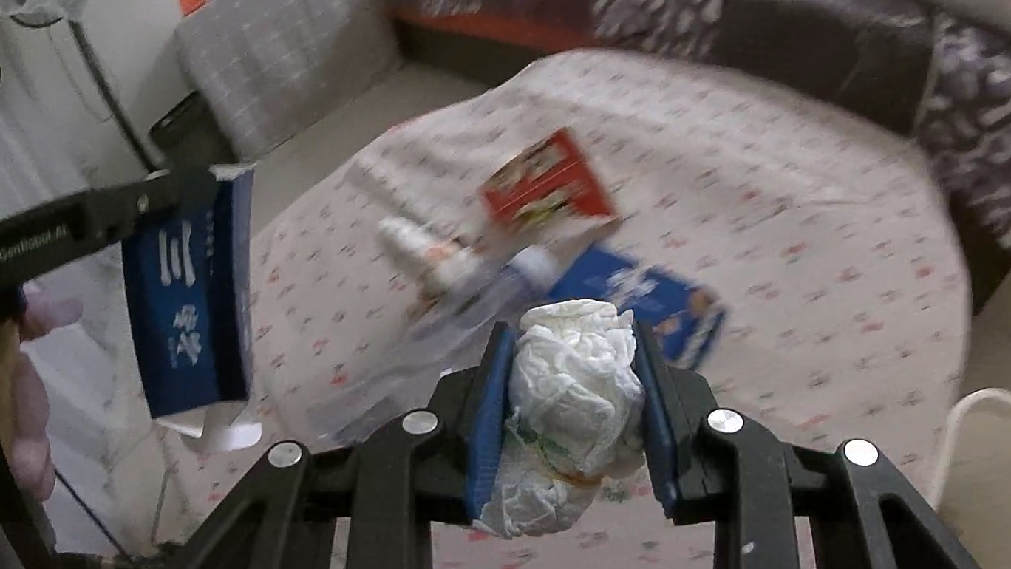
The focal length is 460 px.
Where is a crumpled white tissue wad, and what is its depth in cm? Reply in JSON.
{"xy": [571, 402], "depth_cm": 8.9}
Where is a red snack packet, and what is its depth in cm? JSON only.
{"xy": [549, 188], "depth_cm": 32.8}
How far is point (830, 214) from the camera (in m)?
0.31
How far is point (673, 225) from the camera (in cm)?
34.1
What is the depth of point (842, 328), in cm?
25.0
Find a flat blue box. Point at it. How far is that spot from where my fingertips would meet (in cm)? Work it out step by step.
Where the fingertips would meet: pixel (575, 352), depth ≈ 12.9 cm
Flat blue box: pixel (656, 298), depth ≈ 27.1 cm
Forward = object depth - fingertip depth = 27.1 - 12.9 = 14.2 cm
Right of the fingertips ≈ 5.0 cm
Down from the fingertips ≈ 0.7 cm
Straight-line distance = √(forward² + right² + down²) = √(14.2² + 5.0² + 0.7²) = 15.1 cm
